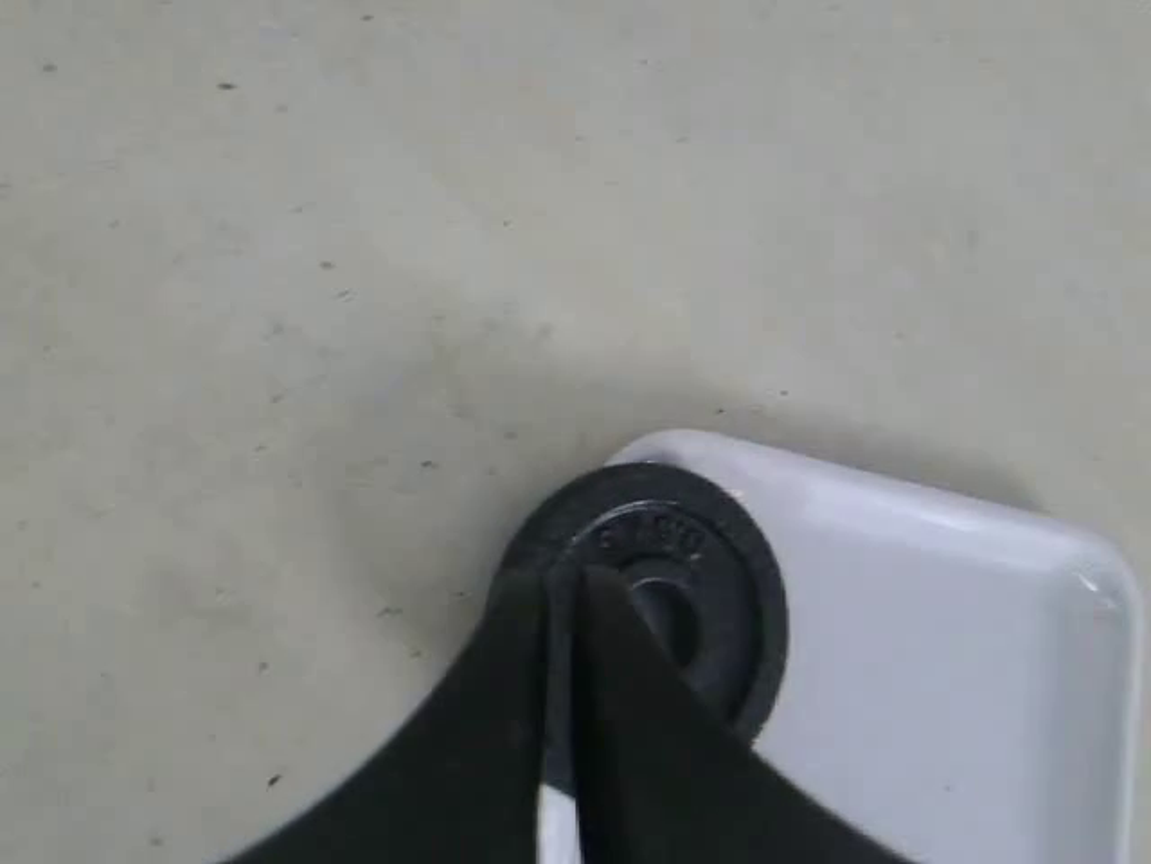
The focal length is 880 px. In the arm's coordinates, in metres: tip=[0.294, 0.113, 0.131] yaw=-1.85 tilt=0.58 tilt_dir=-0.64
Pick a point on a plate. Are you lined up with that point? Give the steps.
Plate: at (720, 560)
Spot straight below the gripper: (449, 590)
Gap right in the image ≈ 0.074 m
Gap up in the image ≈ 0.010 m
Image right, in the arm's axes = (cos(yaw), sin(yaw)) = (cos(-1.85), sin(-1.85)) = (-0.276, -0.961)
Image up, in the arm's axes = (-sin(yaw), cos(yaw)) = (0.961, -0.276)
Move = gap right × image right + gap up × image up = 0.074 × (-0.276, -0.961) + 0.010 × (0.961, -0.276) = (-0.011, -0.074) m
Target = tip + move = (0.294, 0.113) + (-0.011, -0.074) = (0.283, 0.039) m
Length of the move = √((-0.011)² + (-0.074)²) = 0.075 m
Lined up (within 0.02 m)? 0.075 ≥ 0.02, so no
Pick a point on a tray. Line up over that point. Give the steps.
Tray: at (936, 668)
Spot straight below the gripper: (449, 590)
Gap right in the image ≈ 0.159 m
Gap up in the image ≈ -0.023 m
Image right, in the arm's axes = (cos(yaw), sin(yaw)) = (cos(-1.85), sin(-1.85)) = (-0.276, -0.961)
Image up, in the arm's axes = (-sin(yaw), cos(yaw)) = (0.961, -0.276)
Move = gap right × image right + gap up × image up = 0.159 × (-0.276, -0.961) + (-0.023) × (0.961, -0.276) = (-0.066, -0.146) m
Target = tip + move = (0.294, 0.113) + (-0.066, -0.146) = (0.228, -0.033) m
Length of the move = √((-0.066)² + (-0.146)²) = 0.160 m
Lined up before moving (within 0.02 m)? 0.160 ≥ 0.02, so no
